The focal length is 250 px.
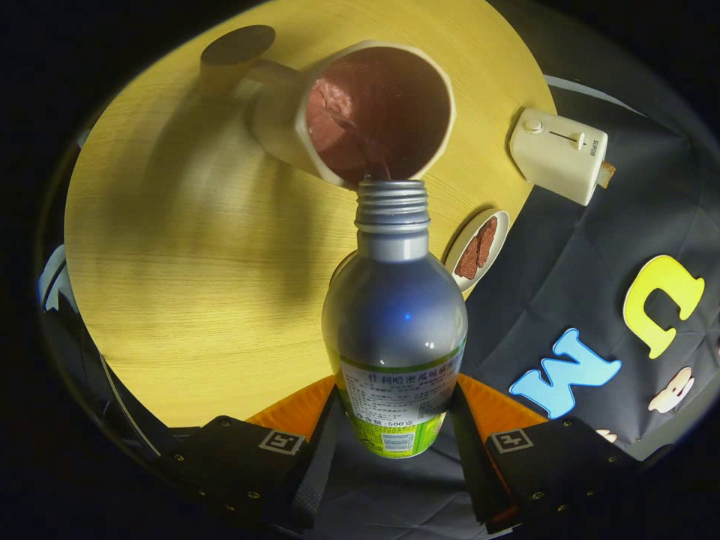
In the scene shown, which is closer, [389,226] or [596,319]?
[389,226]

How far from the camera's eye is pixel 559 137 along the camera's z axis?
0.239 meters

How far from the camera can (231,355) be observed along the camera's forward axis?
275 mm

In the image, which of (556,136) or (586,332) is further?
(586,332)

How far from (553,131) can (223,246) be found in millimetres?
496

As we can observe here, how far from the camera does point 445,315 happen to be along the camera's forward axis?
0.270 feet

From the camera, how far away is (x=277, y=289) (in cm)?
26.5

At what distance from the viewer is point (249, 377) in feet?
1.052

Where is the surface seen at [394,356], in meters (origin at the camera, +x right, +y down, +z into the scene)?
(0.011, 0.034, 0.079)

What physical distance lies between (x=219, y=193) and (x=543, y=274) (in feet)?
2.476

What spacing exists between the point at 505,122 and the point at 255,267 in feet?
1.457

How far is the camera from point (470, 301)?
2.382ft

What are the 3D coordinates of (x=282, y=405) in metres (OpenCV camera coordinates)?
(-0.043, 0.077, 0.103)

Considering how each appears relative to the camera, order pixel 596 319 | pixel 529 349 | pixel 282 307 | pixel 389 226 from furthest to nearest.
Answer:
pixel 529 349
pixel 596 319
pixel 282 307
pixel 389 226

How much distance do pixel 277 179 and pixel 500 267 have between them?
0.684m

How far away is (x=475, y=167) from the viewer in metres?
0.324

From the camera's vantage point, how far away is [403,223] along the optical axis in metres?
0.080
